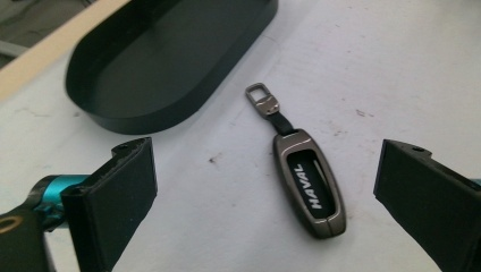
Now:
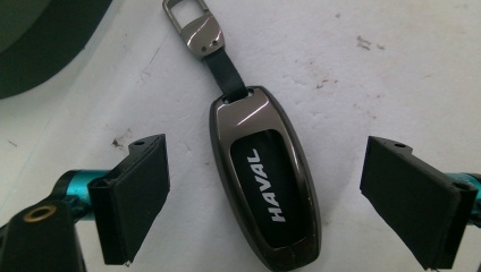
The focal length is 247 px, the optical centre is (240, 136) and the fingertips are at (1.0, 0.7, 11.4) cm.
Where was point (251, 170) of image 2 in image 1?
[297, 176]
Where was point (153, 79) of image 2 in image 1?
[236, 127]
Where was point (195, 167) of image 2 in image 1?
[260, 177]
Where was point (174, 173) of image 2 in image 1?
[246, 180]
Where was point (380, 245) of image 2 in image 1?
[391, 235]
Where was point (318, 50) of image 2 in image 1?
[333, 116]
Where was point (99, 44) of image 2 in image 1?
[207, 109]
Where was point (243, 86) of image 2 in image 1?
[292, 128]
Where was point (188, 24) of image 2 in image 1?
[259, 99]
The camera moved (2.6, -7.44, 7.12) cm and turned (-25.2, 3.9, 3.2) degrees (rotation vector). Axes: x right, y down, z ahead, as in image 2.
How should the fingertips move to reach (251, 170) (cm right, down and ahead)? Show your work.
Match in image 1: (297, 176)
Lens distortion: small
With the camera's turn undone = (297, 176) rotated by (25.2, -3.9, -3.2) degrees = (280, 62)
Parallax in y = 62 − 170 = -108 px
Pixels from centre = 62 − 136 = -74 px
Depth = (focal length × move down − pixels from centre × move ahead) ÷ parallax = (247 × (-7.44) − (-74) × 7.12) ÷ (-108) = (-1837.68 − (-526.88)) ÷ (-108) = -1310.8 ÷ (-108) = 12.1 cm
Right of the camera = (x − centre x) × depth ÷ focal length = (251 − 240) × 12.1 ÷ 247 = 0.5 cm
Down from the camera = (y − centre y) × depth ÷ focal length = (170 − 136) × 12.1 ÷ 247 = 1.7 cm
From the fingertips = (right, down, depth) − fingertips = (0.5, 1.7, 12.1) − (1.0, 0.7, 11.4) = (-0.5, 1.0, 0.7) cm
Is that point where the fingertips would close? maybe
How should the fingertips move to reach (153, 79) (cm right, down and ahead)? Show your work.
Match in image 1: (236, 127)
Lens distortion: small
With the camera's turn undone = (236, 127) rotated by (25.2, -3.9, -3.2) degrees = (213, 9)
Parallax in y = 9 − 79 = -70 px
Pixels from centre = 9 − 136 = -127 px
Depth = (focal length × move down − pixels from centre × move ahead) ÷ parallax = (247 × (-7.44) − (-127) × 7.12) ÷ (-70) = (-1837.68 − (-904.24)) ÷ (-70) = -933.44 ÷ (-70) = 13.3 cm
Right of the camera = (x − centre x) × depth ÷ focal length = (153 − 240) × 13.3 ÷ 247 = -4.7 cm
Down from the camera = (y − centre y) × depth ÷ focal length = (79 − 136) × 13.3 ÷ 247 = -3.1 cm
From the fingertips = (right, down, depth) − fingertips = (-4.7, -3.1, 13.3) − (1.0, 0.7, 11.4) = (-5.7, -3.8, 1.9) cm
Is that point where the fingertips would close? no
